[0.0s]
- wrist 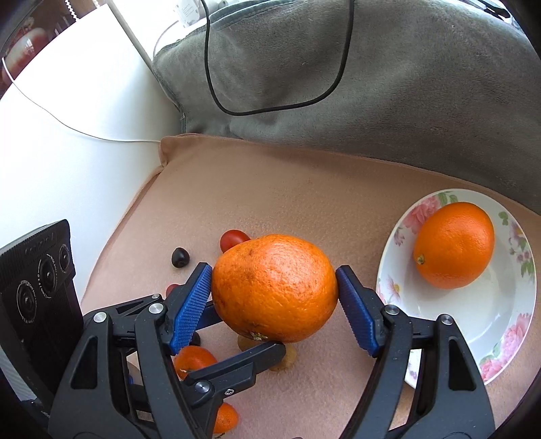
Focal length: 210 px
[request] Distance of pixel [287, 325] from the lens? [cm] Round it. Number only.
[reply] 9
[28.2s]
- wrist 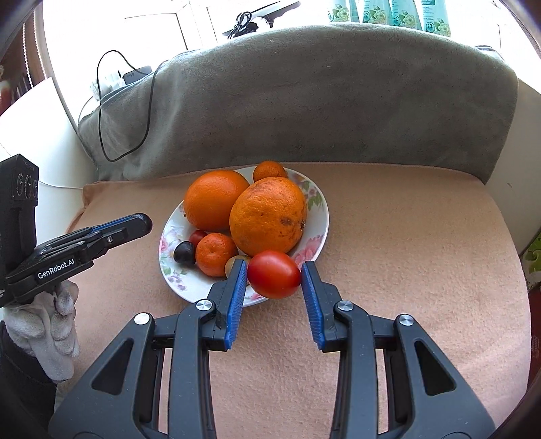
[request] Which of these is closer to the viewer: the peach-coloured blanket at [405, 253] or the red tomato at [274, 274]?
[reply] red tomato
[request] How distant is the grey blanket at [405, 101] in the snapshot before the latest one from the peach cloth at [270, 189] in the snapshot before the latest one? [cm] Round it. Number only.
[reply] 18
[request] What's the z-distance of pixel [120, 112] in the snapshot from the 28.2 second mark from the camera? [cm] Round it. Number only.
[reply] 24
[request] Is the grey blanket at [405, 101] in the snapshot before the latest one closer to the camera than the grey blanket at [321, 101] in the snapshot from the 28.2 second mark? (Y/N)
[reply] Y
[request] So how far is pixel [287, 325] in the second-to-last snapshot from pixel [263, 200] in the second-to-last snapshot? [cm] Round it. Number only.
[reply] 17
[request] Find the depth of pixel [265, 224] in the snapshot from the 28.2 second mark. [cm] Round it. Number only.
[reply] 15
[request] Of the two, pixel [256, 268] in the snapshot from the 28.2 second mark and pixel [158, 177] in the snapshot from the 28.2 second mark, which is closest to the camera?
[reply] pixel [256, 268] in the snapshot from the 28.2 second mark
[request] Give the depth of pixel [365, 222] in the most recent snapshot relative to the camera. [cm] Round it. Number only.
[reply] 20
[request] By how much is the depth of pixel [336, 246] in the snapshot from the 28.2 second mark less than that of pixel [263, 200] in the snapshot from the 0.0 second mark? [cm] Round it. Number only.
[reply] 5
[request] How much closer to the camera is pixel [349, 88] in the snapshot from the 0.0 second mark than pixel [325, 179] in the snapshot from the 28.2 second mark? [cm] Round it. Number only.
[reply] 10
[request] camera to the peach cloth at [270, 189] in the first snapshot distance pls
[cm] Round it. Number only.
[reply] 25
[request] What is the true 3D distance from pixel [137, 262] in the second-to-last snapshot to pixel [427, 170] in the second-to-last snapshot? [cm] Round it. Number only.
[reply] 40
